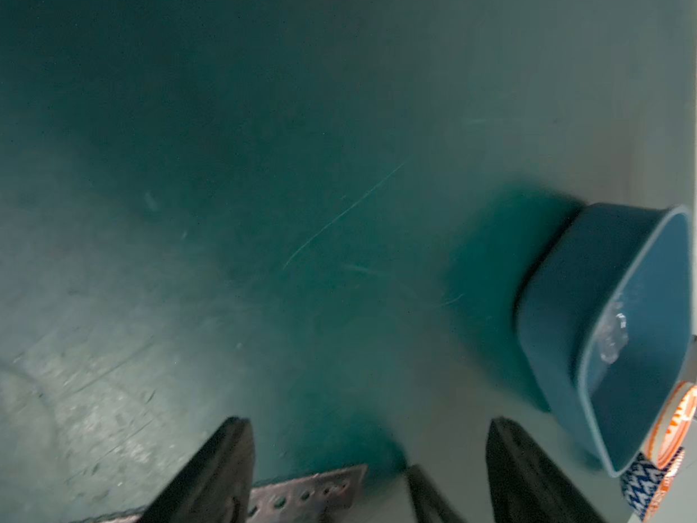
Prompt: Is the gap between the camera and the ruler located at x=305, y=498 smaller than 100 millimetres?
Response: No.

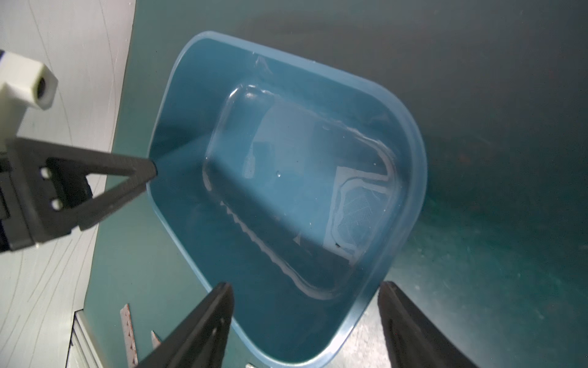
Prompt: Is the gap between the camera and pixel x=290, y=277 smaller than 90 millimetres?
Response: No.

